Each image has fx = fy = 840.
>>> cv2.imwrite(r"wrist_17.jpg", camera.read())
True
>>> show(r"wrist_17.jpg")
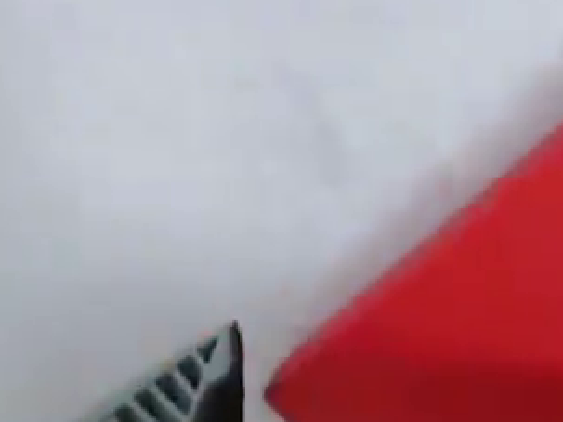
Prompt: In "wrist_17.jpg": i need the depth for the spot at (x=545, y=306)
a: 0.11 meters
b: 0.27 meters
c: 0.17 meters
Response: a

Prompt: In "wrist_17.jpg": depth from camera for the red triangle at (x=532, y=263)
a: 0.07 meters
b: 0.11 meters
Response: b

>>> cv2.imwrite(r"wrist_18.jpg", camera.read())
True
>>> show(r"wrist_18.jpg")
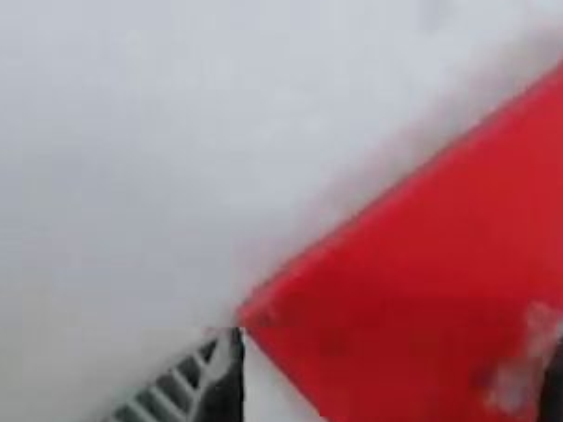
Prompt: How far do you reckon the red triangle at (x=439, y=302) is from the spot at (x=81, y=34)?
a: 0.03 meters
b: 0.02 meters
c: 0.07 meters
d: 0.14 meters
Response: c

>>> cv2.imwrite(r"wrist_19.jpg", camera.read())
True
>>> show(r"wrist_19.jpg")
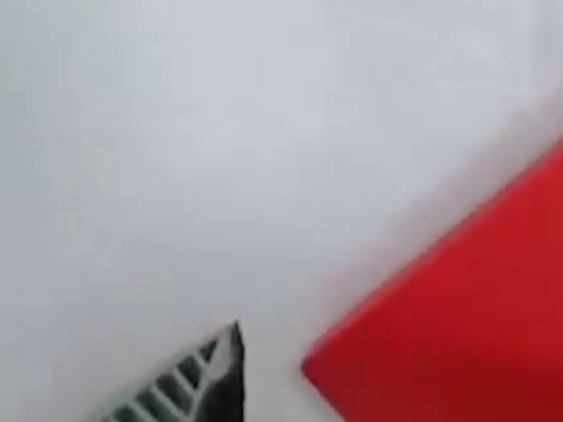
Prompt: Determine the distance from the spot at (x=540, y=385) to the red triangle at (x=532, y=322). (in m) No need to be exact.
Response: 0.01 meters

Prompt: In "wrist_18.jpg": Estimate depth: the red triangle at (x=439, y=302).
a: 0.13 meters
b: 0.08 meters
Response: a

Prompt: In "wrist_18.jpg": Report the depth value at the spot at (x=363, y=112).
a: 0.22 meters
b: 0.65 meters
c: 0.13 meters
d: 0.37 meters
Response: c

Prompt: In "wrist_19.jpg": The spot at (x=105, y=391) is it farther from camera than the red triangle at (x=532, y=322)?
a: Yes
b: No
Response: a

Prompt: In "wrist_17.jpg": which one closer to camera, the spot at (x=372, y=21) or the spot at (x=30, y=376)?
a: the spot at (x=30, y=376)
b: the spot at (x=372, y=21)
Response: b

